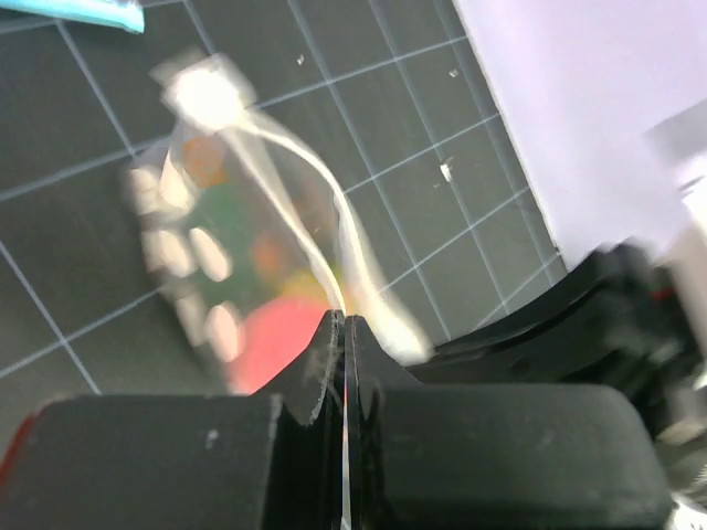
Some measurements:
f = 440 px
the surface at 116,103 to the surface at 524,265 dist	501 mm
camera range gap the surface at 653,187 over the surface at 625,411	511 mm
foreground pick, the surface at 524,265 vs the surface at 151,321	The surface at 151,321
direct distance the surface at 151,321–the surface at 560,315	300 mm
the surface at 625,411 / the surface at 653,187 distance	634 mm
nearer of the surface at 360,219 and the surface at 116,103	The surface at 116,103
